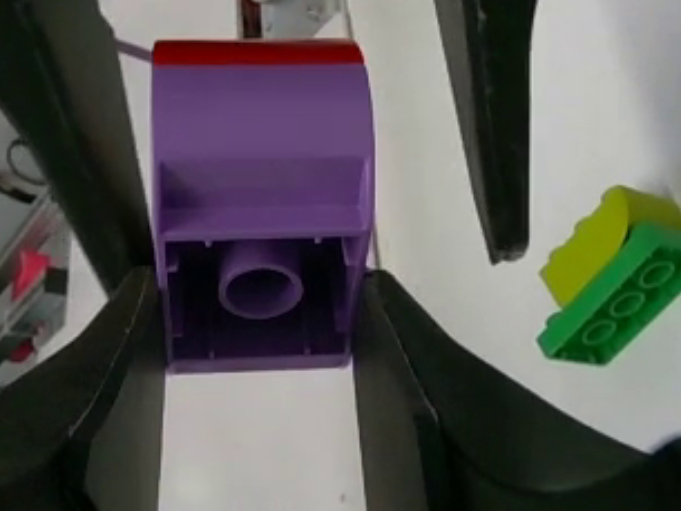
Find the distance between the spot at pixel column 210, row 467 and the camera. 589 mm.
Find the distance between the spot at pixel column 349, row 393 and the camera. 474 mm.
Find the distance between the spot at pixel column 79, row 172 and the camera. 140 mm.
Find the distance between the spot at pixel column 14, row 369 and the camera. 1088 mm.
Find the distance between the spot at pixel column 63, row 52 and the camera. 136 mm.
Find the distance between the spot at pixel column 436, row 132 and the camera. 453 mm.
